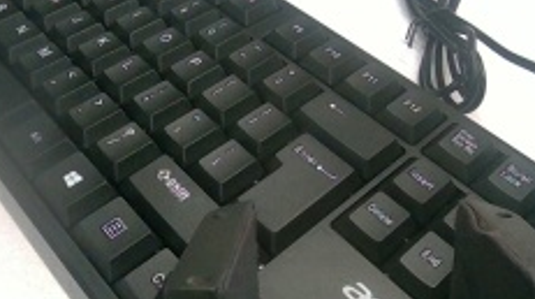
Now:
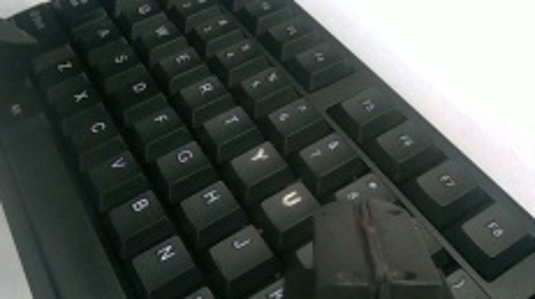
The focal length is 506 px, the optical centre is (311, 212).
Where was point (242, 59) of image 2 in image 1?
out of view
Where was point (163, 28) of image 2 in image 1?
out of view
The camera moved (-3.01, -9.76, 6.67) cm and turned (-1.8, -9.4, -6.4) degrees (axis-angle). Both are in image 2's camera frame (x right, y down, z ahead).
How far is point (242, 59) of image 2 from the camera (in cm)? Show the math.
In image 1: out of view, so can't triangulate
Depth ~ 17.8 cm
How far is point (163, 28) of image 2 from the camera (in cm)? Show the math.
In image 1: out of view, so can't triangulate
Depth ~ 19.2 cm
